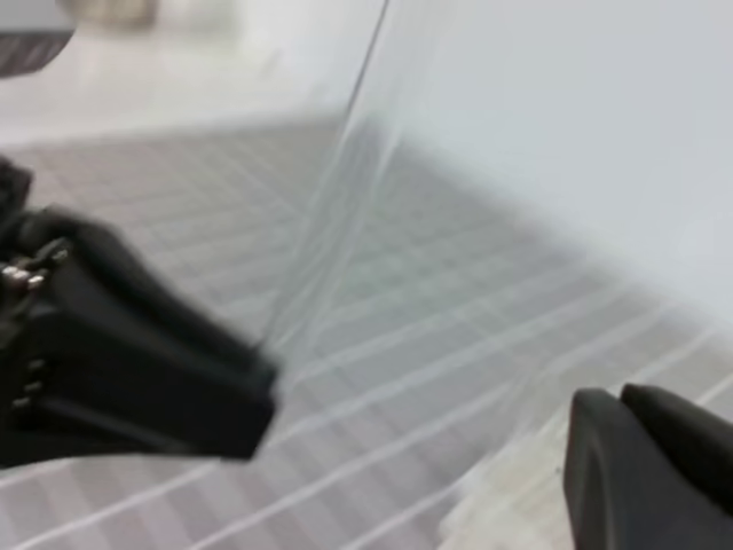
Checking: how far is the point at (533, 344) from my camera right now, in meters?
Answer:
0.642
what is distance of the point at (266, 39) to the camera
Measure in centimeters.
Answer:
130.9
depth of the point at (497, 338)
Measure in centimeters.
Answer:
63.8
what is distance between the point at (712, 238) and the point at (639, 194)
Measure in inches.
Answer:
3.6
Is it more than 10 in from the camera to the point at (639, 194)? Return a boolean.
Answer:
True
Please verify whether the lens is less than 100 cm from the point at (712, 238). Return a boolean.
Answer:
True
